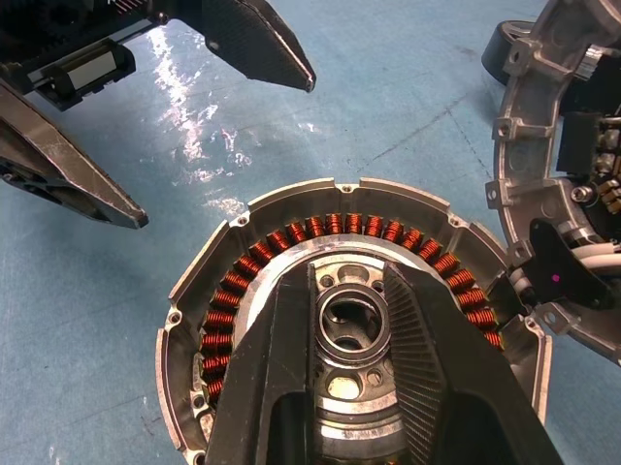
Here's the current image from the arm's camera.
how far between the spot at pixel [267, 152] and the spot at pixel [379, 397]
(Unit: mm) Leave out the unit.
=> 123
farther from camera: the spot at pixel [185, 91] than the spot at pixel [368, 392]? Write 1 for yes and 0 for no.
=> 1
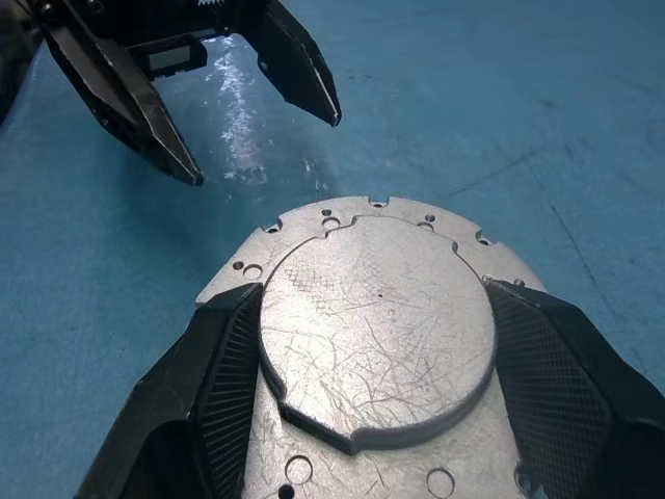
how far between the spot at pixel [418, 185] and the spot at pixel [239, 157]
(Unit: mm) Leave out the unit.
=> 92
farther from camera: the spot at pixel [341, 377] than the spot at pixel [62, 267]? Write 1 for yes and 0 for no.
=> 0
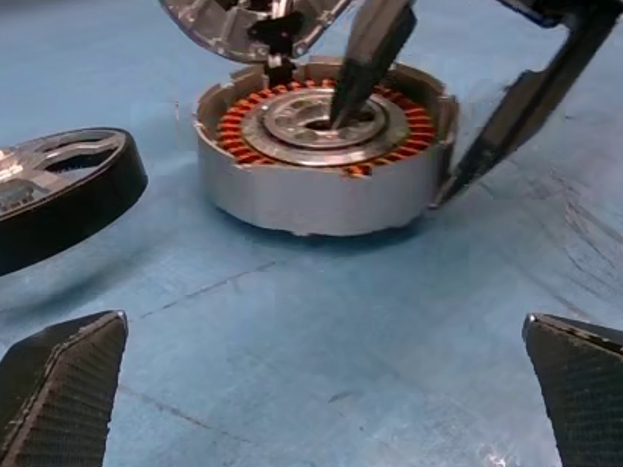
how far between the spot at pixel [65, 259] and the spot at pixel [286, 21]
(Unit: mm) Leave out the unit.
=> 117
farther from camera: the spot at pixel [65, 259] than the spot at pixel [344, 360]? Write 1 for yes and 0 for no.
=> 1
